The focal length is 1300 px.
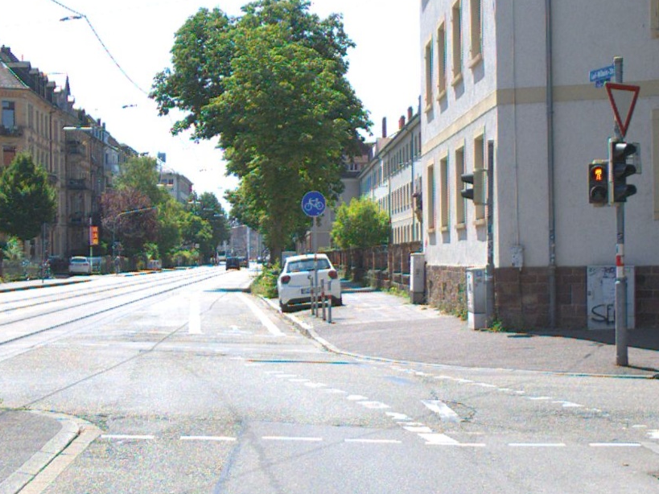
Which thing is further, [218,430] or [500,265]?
[500,265]

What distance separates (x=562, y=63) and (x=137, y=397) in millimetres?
11951

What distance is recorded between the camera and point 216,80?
60612 mm

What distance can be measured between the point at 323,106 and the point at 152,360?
3461 cm

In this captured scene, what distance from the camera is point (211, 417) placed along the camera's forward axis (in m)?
12.2

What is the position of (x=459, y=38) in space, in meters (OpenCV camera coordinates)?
(2.86, -4.39, 28.80)

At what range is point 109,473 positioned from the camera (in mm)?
9384

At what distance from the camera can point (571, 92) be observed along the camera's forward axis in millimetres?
23072

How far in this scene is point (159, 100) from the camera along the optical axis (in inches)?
2386

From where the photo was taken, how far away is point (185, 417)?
39.8 ft

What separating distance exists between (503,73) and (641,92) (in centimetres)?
243

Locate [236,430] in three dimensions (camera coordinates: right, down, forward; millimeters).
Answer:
(-823, 1552, 11449)

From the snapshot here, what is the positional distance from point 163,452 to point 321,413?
2801 mm

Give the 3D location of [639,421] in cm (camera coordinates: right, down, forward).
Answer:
(293, 158, 1237)

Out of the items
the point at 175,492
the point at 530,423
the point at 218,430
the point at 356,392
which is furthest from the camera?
the point at 356,392

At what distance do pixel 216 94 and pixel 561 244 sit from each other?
39.5 metres

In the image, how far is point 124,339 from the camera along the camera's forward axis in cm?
2365

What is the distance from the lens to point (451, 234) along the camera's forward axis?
29871 mm

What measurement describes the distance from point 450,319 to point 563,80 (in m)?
6.15

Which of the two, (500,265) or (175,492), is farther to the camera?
(500,265)

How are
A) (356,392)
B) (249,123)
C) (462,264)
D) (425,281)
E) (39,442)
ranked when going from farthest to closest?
(249,123), (425,281), (462,264), (356,392), (39,442)

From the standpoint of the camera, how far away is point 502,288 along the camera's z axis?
77.0 ft

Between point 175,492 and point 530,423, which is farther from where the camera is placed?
point 530,423
